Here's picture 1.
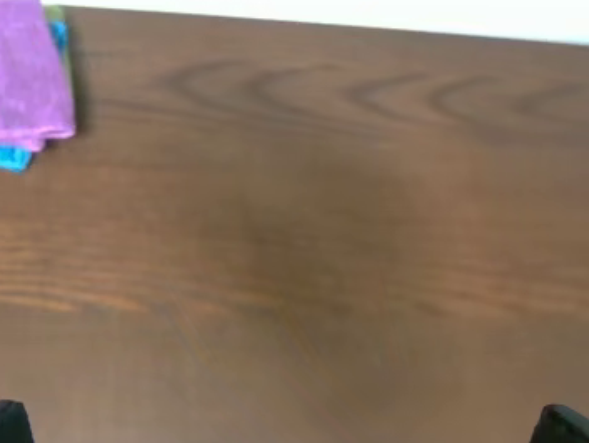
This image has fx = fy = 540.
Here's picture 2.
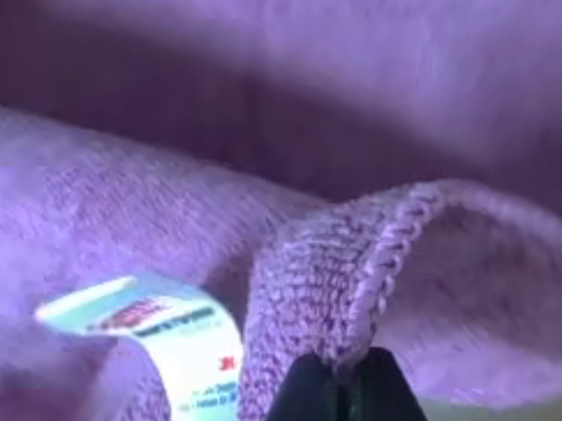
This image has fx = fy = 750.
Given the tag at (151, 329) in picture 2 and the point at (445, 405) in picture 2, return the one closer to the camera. tag at (151, 329) in picture 2
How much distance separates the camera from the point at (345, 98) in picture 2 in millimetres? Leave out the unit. 215
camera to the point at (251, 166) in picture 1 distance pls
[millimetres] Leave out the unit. 546
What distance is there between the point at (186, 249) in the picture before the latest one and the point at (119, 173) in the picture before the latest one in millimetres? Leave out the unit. 103
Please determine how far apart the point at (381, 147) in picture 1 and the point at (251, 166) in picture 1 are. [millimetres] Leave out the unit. 141
